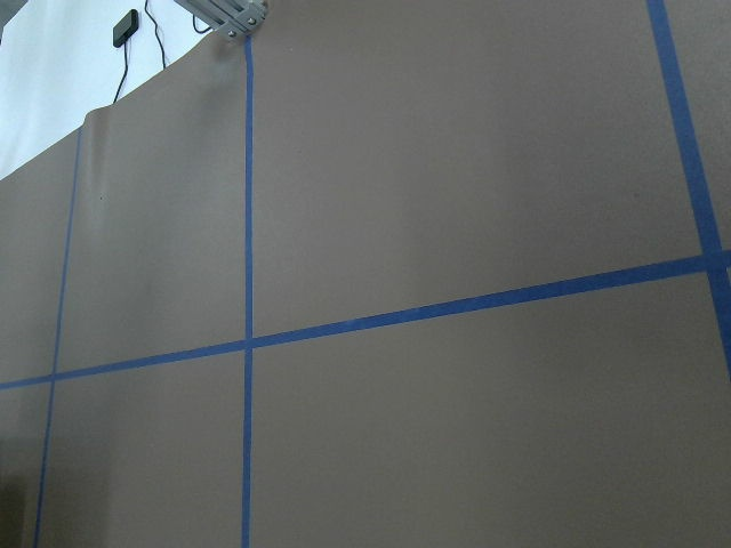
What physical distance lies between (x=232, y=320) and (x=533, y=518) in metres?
0.340

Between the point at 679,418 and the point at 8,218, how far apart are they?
3.500ft

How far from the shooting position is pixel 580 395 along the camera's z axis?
1.108 ft

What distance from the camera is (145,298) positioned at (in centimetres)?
64.7

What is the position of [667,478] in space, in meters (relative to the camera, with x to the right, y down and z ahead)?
(0.174, 0.119, 0.302)

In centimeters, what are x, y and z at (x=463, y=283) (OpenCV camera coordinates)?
(7.4, 0.9, 40.1)

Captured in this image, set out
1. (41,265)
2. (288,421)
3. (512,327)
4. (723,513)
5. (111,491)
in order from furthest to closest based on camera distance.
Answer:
(41,265) > (111,491) > (288,421) > (512,327) > (723,513)

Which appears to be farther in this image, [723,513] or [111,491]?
[111,491]

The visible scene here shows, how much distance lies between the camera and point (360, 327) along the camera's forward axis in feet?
1.476

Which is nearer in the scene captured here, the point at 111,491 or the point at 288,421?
the point at 288,421

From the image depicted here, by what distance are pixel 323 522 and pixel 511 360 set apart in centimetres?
20.9

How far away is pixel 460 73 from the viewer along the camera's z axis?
43.9 centimetres

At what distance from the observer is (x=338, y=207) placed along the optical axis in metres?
0.490

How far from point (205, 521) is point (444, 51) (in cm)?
49.2

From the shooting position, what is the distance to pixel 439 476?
38.3 centimetres

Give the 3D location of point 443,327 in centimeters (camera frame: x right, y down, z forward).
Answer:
(6.0, 4.2, 40.4)

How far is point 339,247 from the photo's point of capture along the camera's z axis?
48.0 centimetres

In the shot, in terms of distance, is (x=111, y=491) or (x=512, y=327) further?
(x=111, y=491)

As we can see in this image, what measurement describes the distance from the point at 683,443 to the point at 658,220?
0.134 m

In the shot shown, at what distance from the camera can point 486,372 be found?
0.378m

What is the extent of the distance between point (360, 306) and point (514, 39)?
0.817 feet

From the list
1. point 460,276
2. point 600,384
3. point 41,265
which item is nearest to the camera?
point 600,384

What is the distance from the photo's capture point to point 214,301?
1.867 feet
